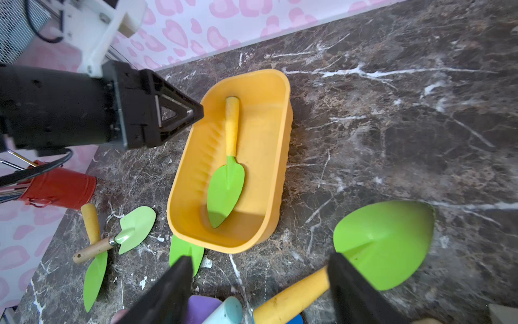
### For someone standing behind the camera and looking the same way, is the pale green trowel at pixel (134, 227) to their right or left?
Left.

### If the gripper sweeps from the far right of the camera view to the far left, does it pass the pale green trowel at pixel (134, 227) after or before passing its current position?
After.

